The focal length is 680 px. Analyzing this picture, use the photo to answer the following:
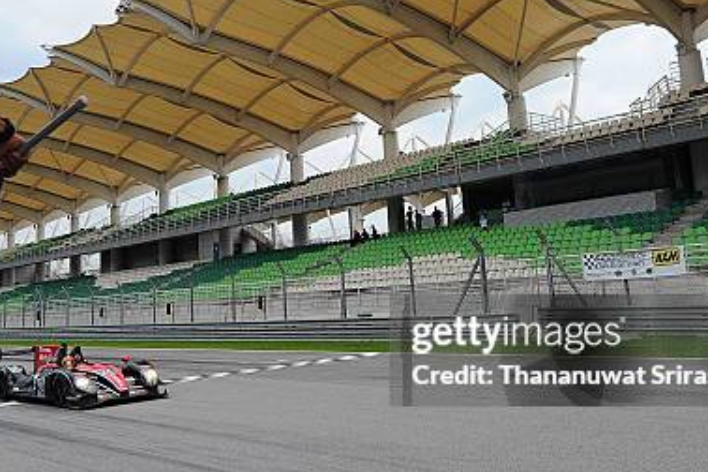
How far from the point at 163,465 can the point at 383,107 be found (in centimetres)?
3269

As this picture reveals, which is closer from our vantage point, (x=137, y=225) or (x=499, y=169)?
(x=499, y=169)

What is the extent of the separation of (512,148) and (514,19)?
5621 mm

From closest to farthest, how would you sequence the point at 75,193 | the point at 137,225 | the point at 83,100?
the point at 83,100 < the point at 137,225 < the point at 75,193

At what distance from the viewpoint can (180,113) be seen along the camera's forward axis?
130ft

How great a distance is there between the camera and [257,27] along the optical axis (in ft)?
97.2

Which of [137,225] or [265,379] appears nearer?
[265,379]

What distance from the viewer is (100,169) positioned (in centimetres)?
5088

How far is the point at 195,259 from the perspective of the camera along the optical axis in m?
46.7

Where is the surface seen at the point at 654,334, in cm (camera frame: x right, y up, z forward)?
(579, -190, 1400)

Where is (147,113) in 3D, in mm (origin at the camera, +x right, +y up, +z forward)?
(-12182, 7224, 39170)

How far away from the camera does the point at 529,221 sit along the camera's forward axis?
28.3 metres

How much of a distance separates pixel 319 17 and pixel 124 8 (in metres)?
8.24

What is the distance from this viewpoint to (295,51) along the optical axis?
31.9 meters

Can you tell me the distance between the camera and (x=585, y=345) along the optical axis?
1290cm

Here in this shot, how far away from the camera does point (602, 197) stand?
2798cm

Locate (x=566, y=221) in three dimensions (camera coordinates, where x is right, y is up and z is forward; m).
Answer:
(7.60, 0.52, 25.63)

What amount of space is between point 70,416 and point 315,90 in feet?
100

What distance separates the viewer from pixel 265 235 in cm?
4746

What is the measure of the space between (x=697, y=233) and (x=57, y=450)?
17.4m

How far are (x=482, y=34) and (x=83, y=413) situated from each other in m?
25.9

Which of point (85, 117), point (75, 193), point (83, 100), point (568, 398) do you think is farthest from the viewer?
point (75, 193)

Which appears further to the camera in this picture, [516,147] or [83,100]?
[516,147]
